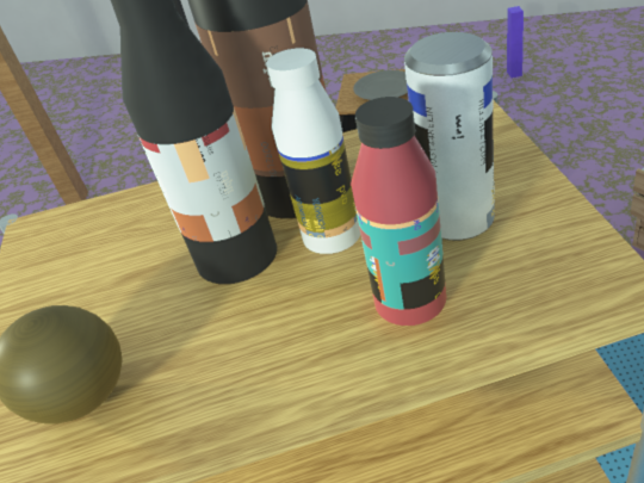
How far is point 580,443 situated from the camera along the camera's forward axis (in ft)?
1.49

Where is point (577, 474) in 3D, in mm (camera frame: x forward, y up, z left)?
(571, -216, -237)

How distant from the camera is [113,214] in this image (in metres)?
0.56

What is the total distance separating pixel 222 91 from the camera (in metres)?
0.39

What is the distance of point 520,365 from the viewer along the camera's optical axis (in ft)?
1.20

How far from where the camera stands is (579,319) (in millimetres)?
375

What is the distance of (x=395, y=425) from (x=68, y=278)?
0.27m

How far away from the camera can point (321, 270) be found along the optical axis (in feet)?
1.49

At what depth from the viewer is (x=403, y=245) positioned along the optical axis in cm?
35.5

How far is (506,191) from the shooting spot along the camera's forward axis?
18.98 inches

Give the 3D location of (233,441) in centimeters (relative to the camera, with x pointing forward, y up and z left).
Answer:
(36.0, -11.1, 4.8)

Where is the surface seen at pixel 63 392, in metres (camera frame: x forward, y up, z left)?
(0.357, -0.080, 0.136)

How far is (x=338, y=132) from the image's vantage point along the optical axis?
417 mm
